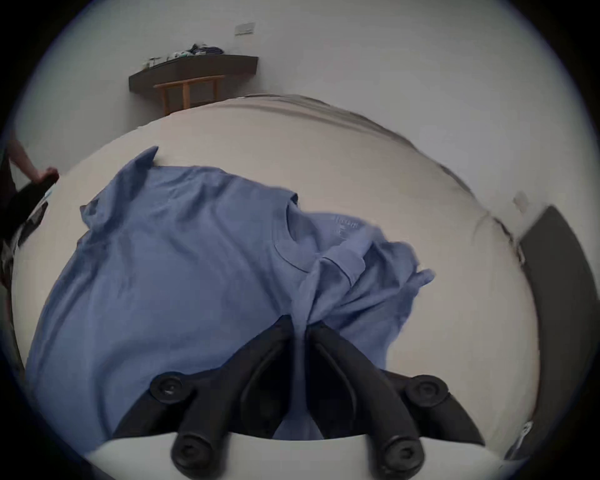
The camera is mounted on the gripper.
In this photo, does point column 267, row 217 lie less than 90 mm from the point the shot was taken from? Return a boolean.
False
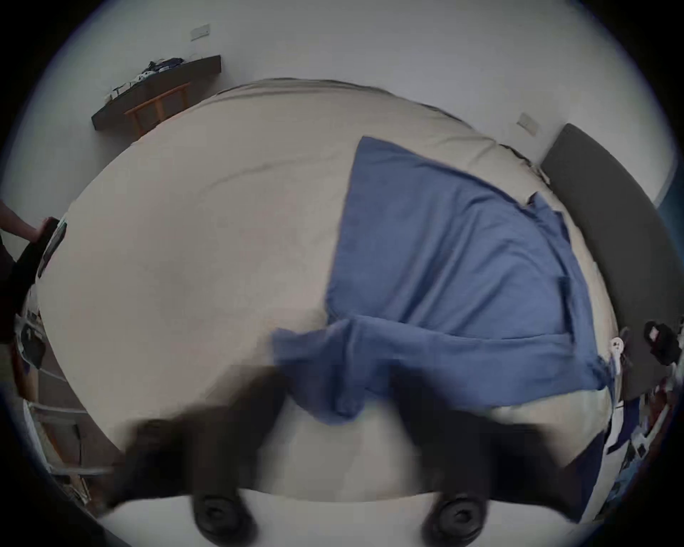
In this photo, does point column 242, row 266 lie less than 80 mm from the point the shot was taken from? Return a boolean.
False
